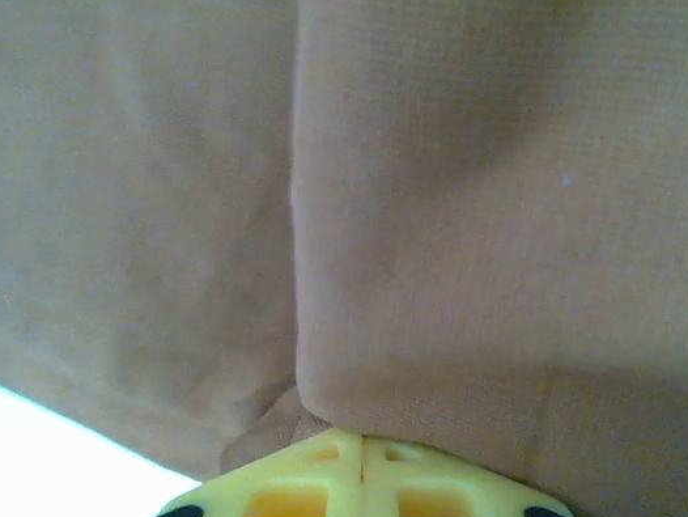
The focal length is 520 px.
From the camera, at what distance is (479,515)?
6.6cm

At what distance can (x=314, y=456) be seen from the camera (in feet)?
0.260

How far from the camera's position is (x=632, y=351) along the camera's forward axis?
0.188 feet

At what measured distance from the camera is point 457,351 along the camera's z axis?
2.66 inches

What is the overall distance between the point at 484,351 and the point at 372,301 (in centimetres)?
1.6

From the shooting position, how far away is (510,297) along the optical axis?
0.062m

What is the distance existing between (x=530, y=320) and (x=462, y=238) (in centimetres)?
1.3

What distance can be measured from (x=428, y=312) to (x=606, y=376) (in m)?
0.023

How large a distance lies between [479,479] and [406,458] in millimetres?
12

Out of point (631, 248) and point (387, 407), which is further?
point (387, 407)

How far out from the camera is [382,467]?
2.93 inches

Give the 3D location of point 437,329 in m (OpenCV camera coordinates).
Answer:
(0.012, 0.009, 0.067)

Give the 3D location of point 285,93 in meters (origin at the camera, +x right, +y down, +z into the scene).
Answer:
(-0.010, -0.027, 0.085)

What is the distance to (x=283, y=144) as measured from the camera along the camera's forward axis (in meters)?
0.089

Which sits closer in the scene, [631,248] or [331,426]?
[631,248]

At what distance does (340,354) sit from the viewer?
0.075 m

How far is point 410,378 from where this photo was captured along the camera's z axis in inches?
2.87

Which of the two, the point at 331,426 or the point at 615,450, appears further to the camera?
the point at 331,426

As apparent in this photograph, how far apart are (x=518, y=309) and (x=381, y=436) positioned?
0.117 ft

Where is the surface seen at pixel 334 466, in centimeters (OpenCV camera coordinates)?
(-0.1, 3.0, 7.5)
